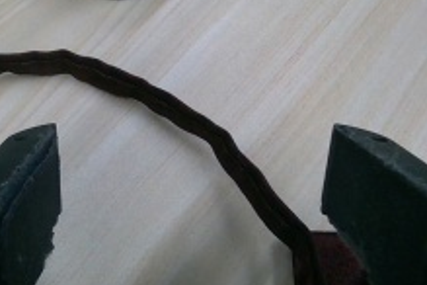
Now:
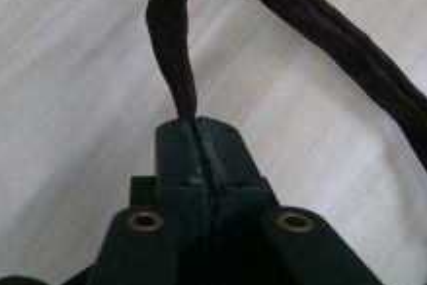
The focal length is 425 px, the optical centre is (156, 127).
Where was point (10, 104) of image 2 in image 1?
out of view
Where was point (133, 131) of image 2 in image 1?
hidden
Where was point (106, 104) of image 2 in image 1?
out of view
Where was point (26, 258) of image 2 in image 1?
out of view
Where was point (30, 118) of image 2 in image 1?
out of view
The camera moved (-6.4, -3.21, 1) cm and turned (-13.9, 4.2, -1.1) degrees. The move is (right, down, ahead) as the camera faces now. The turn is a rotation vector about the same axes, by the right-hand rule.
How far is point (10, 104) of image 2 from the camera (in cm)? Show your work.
In image 1: out of view, so can't triangulate
Estimated depth ~ 14.9 cm
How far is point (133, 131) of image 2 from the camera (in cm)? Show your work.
In image 1: hidden, so can't triangulate
Estimated depth ~ 14.8 cm
